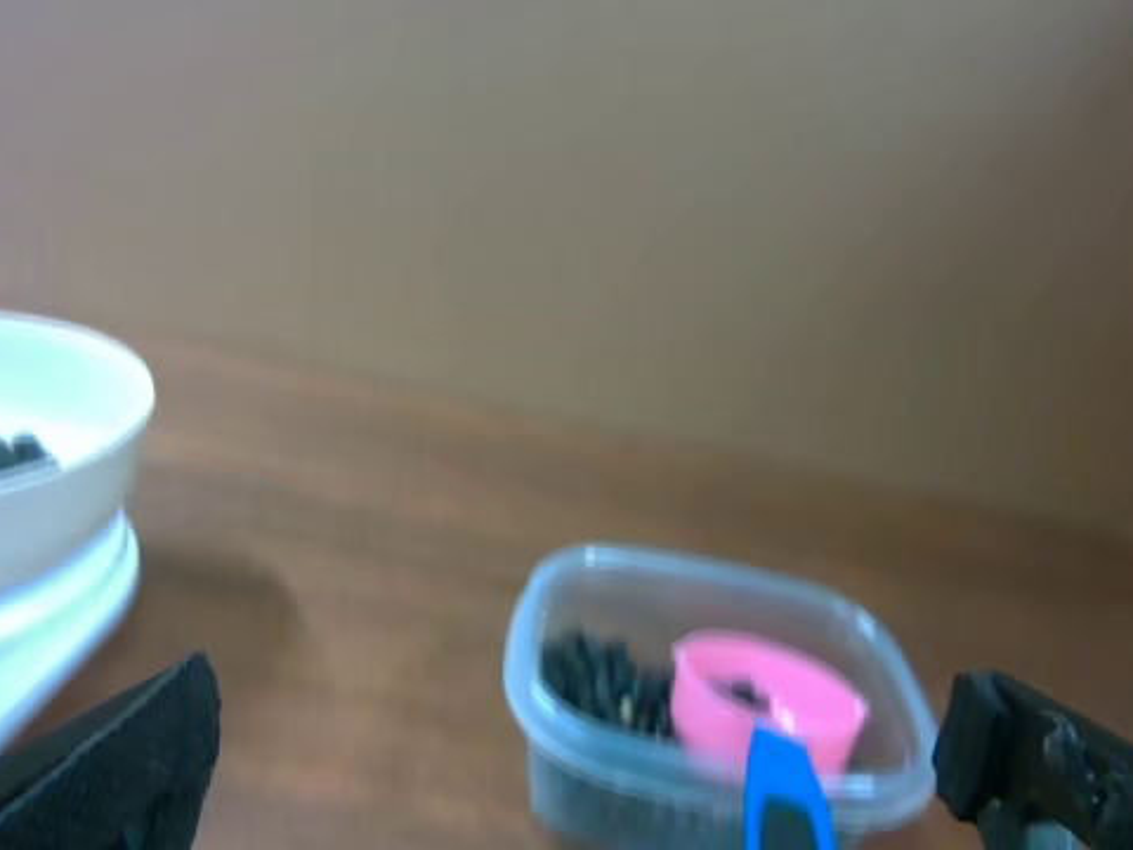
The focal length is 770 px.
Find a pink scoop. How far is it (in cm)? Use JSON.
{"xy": [813, 704], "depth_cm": 31.9}
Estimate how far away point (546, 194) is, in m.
0.570
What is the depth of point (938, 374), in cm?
61.7
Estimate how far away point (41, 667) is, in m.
0.288
